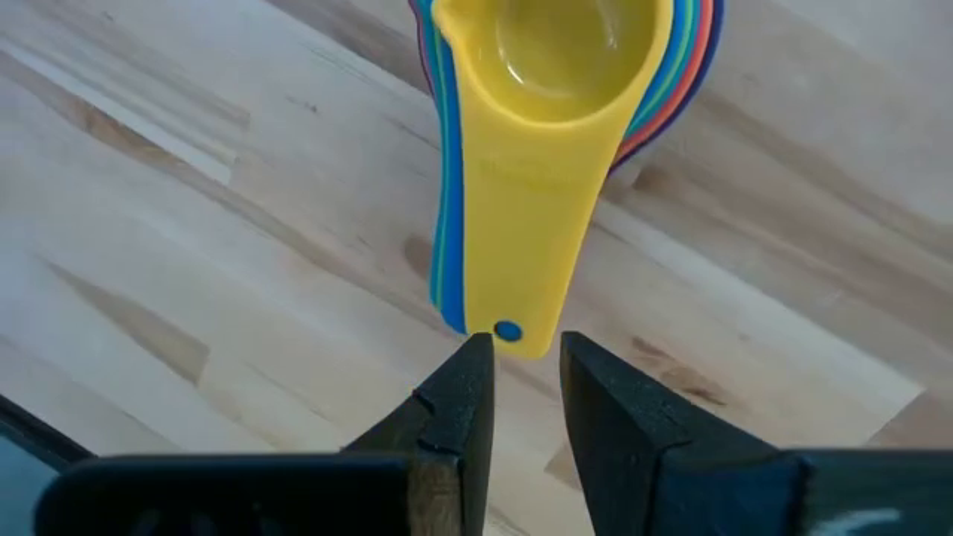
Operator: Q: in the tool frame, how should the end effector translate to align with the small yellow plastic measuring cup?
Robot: 1.0 cm right, then 6.3 cm up
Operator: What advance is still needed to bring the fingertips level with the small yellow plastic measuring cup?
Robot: 5.3 cm
